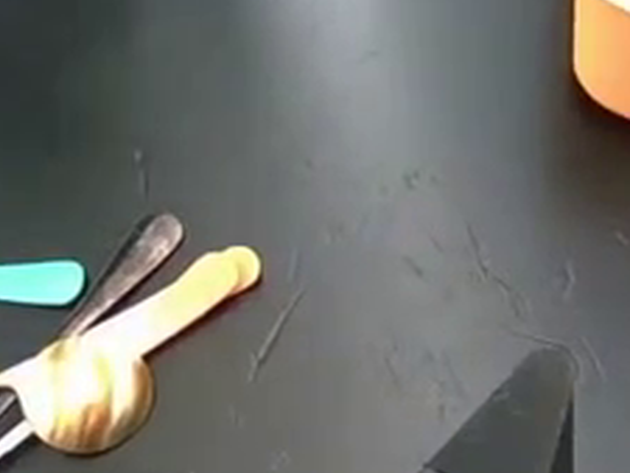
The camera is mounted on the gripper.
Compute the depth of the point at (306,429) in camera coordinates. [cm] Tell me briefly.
Around 33.9 cm.
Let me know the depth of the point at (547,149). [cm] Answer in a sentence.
Its depth is about 38.9 cm.
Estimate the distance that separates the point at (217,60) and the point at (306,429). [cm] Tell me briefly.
roughly 17.8 cm
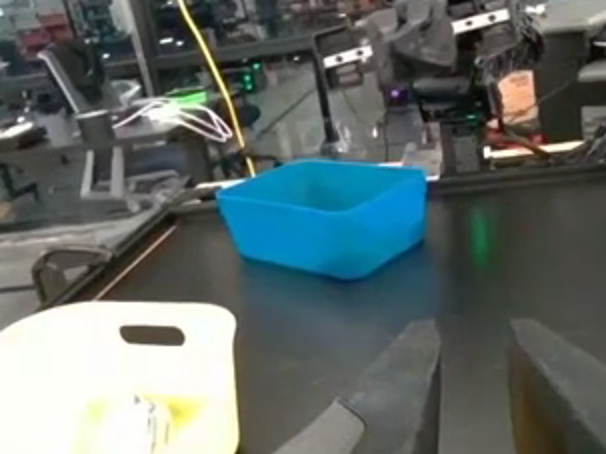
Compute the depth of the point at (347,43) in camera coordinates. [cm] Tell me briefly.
Around 59.5 cm.
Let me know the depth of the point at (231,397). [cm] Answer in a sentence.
Its depth is about 34.2 cm.
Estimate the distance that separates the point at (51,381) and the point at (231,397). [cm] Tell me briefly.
roughly 12.3 cm
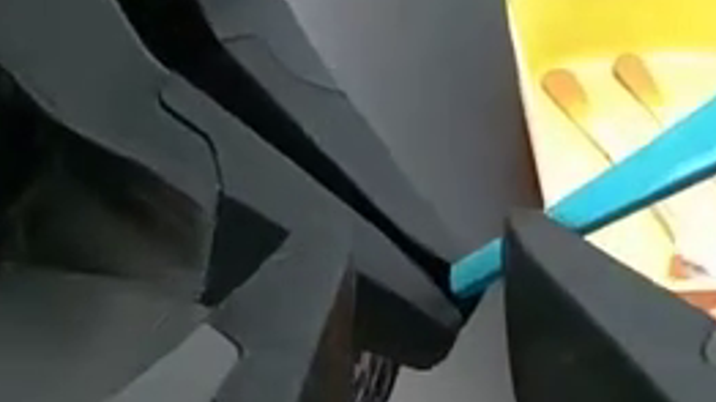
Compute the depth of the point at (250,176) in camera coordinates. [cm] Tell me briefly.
Around 12.8 cm.
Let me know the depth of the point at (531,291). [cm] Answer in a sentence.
Its depth is about 9.7 cm.
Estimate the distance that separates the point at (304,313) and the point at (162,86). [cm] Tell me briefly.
roughly 5.9 cm
